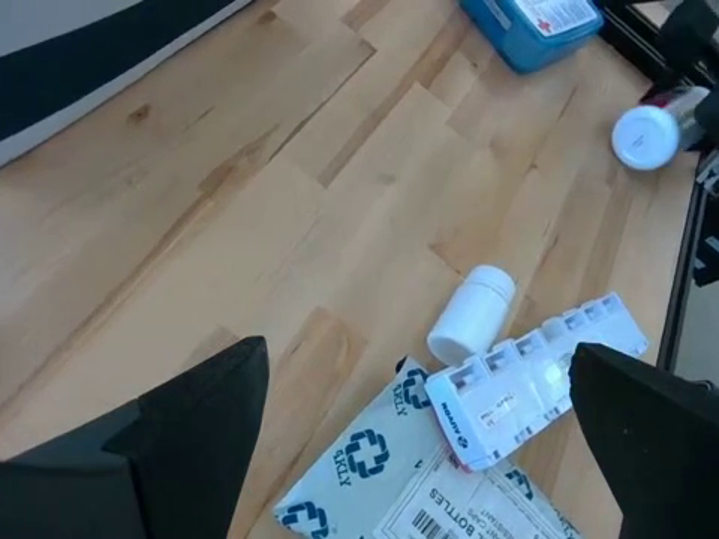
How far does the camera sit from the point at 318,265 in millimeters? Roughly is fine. From the lens, the point at 318,265 is about 342 millimeters away.
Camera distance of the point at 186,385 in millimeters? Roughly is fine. In camera coordinates, the point at 186,385 has a depth of 80 millimeters.
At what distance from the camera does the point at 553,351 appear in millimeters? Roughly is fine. The camera sees the point at 553,351 at a depth of 327 millimeters.
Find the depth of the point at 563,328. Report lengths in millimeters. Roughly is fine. The depth of the point at 563,328 is 346 millimeters.
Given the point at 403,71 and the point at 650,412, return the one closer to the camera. From the camera's viewpoint, the closer of the point at 403,71 and the point at 650,412 is the point at 650,412.
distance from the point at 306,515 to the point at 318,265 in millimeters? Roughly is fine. From the point at 306,515 to the point at 318,265 it is 160 millimeters.
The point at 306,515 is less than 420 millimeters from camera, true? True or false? true
